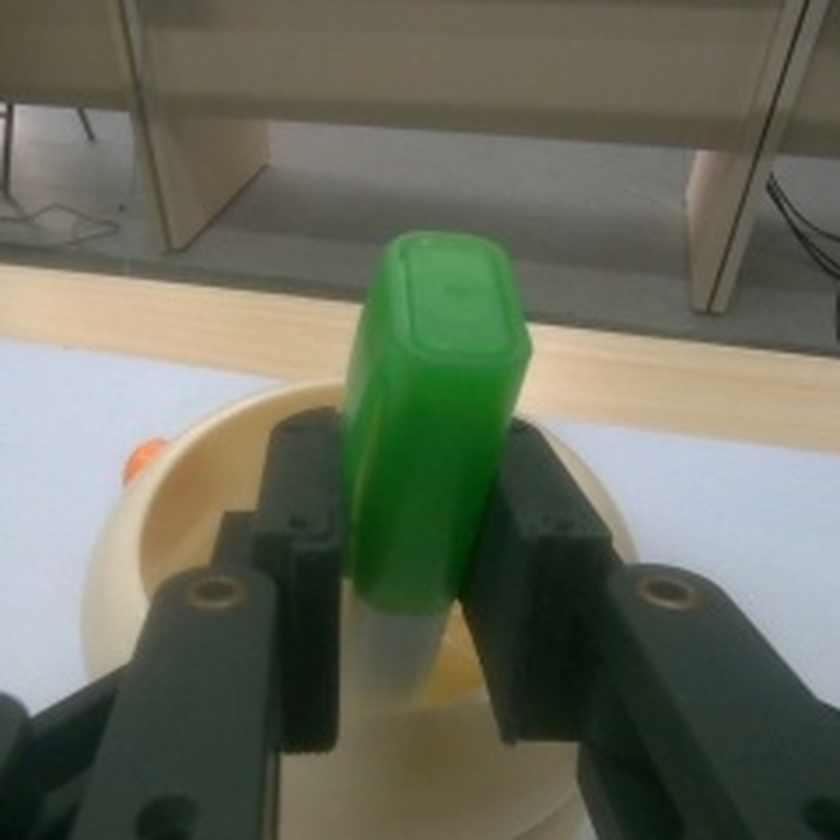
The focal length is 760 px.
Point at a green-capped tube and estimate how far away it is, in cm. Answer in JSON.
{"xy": [432, 439], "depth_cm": 7.9}
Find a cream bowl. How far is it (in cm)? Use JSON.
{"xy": [183, 526], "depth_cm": 14.8}
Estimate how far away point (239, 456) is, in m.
0.16
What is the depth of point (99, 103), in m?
1.62
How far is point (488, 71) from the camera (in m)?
1.38
